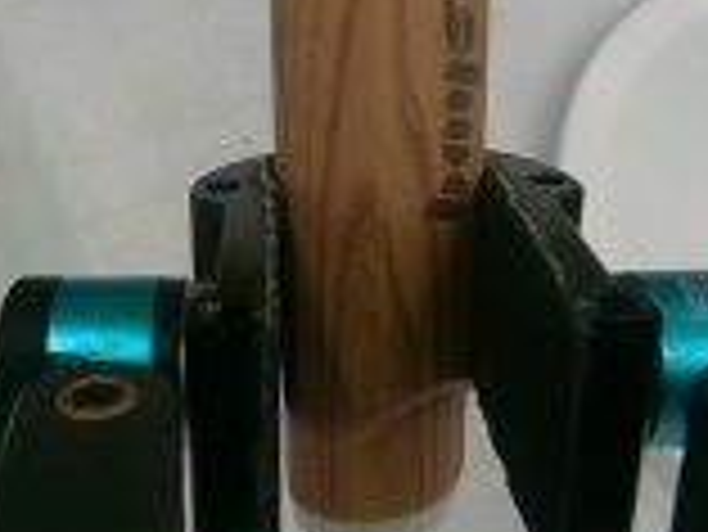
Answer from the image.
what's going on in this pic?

A close-up of a black gripper with its jaws on either side of an upright wood-grain cylinder, over a pale background.

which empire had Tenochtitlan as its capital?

The Aztec Empire

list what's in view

A wood-grain cylinder with dark lettering, black gripper jaws with teal metallic parts, and a pale surface with a rounded white object behind.

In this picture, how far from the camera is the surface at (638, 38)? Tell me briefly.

Maybe 291 mm.

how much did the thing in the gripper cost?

Can't tell from a photo.

